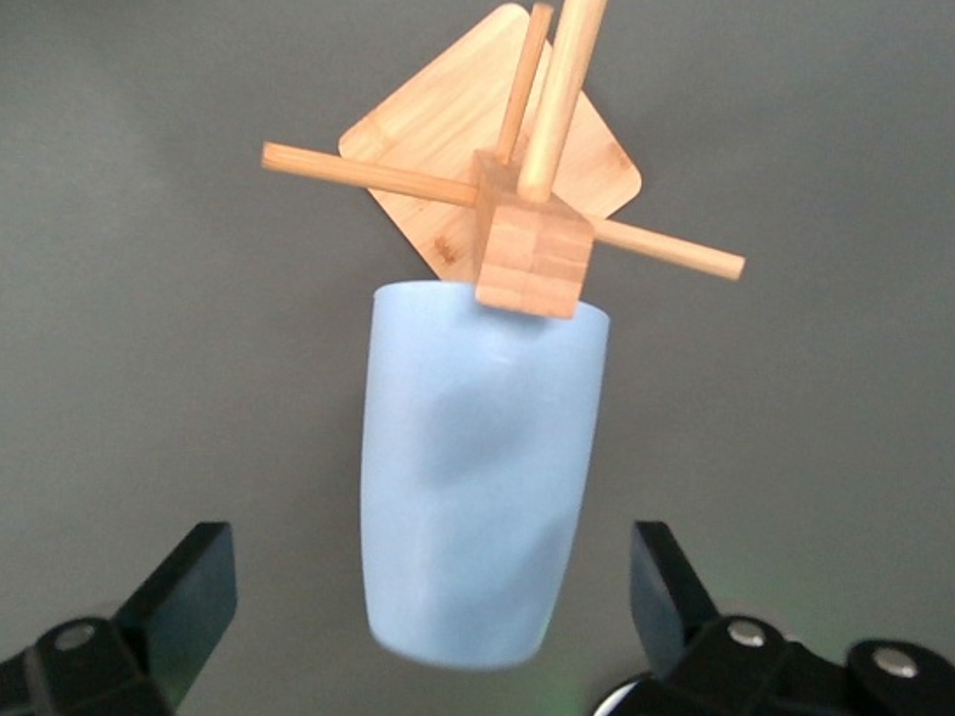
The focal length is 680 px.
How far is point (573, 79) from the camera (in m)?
0.170
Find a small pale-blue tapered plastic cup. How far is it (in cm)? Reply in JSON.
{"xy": [481, 393], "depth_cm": 18.5}
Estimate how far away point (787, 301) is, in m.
0.525
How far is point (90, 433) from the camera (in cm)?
54.6
